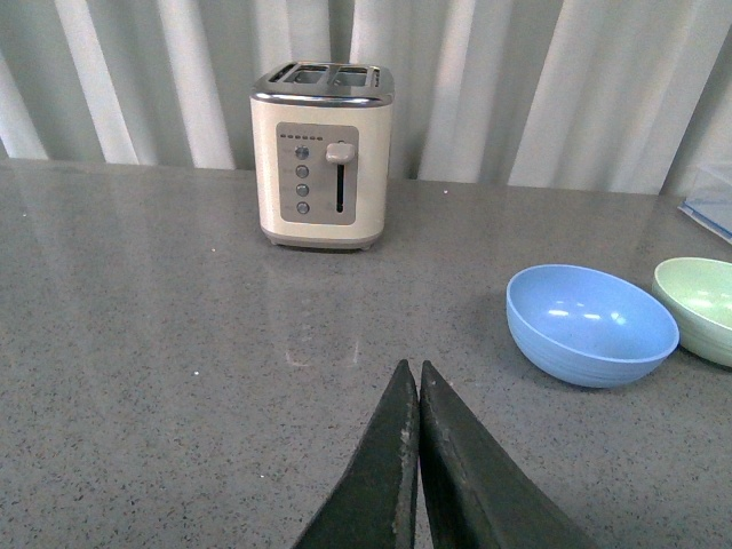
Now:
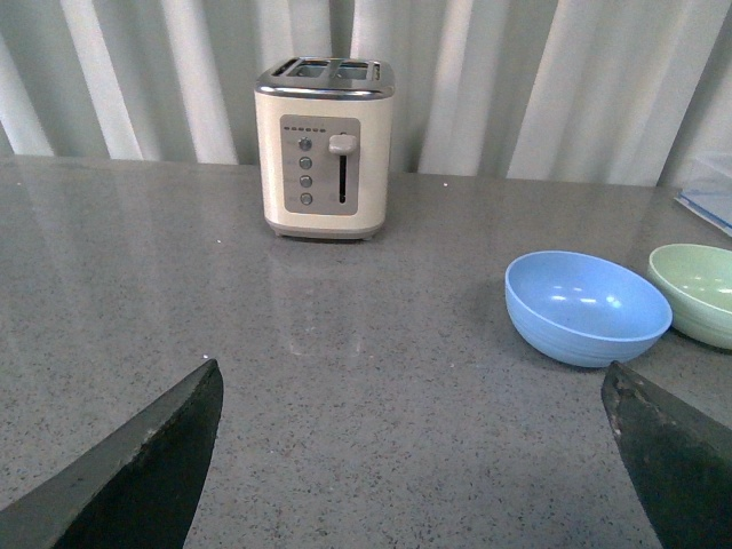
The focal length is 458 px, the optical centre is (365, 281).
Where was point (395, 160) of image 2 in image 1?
[394, 166]
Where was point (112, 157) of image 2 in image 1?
[107, 161]
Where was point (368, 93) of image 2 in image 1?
[367, 100]
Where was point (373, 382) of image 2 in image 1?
[369, 402]
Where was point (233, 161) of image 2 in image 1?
[230, 166]
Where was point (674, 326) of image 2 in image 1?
[680, 344]
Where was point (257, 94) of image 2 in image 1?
[253, 101]
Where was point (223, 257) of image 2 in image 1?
[217, 267]
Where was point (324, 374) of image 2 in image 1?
[318, 393]
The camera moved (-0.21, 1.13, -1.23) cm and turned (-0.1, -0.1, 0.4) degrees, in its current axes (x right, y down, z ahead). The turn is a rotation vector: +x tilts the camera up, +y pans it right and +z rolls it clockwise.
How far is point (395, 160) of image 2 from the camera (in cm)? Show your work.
In image 1: (394, 166)
Lens distortion: small
With the camera's turn undone = (394, 166) rotated by (0.1, 0.1, -0.4) degrees = (394, 165)
Shift in y = 165 - 160 = 5 px, too small to triangulate
Depth by eye ≈ 78.8 cm
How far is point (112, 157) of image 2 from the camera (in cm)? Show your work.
In image 1: (107, 161)
Lens distortion: small
With the camera's turn undone = (107, 161) rotated by (0.1, 0.1, -0.4) degrees = (107, 162)
Shift in x = 107 - 112 = -5 px, too small to triangulate
Depth by eye ≈ 80.1 cm
